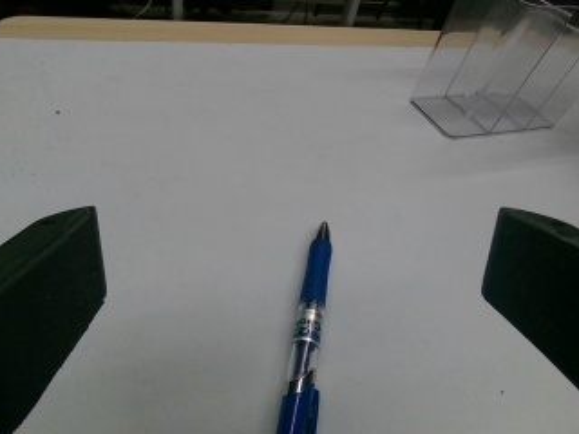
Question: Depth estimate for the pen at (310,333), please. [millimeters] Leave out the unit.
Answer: 166

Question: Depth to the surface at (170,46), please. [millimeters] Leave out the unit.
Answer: 339

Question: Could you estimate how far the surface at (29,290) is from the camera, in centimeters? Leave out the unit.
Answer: 6.3

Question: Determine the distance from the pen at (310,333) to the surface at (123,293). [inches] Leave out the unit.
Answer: 3.3

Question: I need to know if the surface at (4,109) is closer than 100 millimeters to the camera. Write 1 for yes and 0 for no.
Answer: 0

